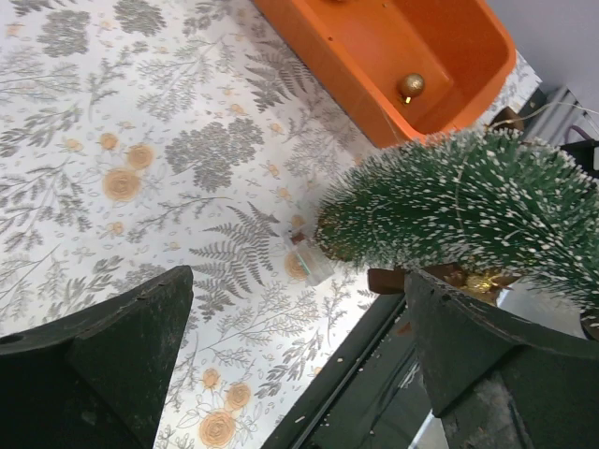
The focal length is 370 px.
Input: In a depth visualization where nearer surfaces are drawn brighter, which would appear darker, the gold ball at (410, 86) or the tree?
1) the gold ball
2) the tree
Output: 1)
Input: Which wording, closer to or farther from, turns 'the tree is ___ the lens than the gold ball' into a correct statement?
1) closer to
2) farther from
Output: 1)
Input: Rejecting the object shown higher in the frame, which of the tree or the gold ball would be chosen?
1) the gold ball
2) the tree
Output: 2)
